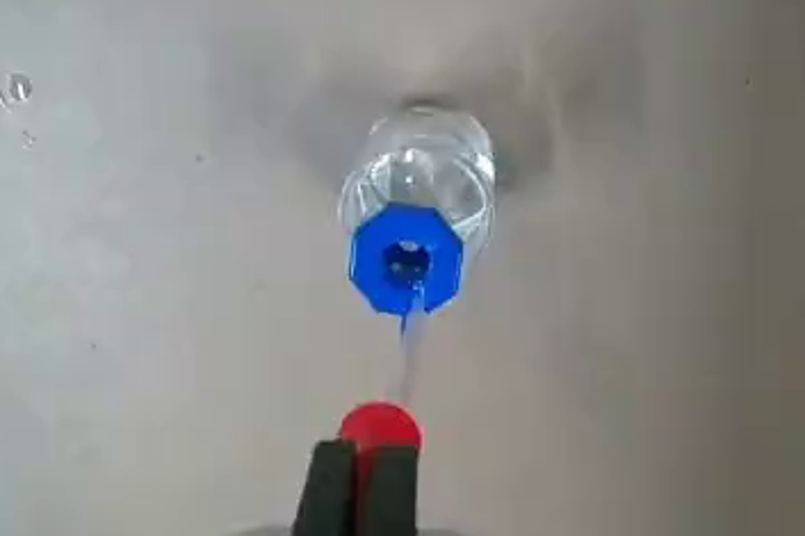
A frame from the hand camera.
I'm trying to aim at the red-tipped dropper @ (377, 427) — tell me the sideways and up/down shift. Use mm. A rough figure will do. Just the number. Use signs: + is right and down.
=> [+1, -11]
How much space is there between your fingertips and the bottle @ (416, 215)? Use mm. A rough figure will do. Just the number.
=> 120
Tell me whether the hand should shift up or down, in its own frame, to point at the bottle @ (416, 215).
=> up
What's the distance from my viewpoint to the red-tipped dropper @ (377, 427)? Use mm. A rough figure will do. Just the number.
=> 153
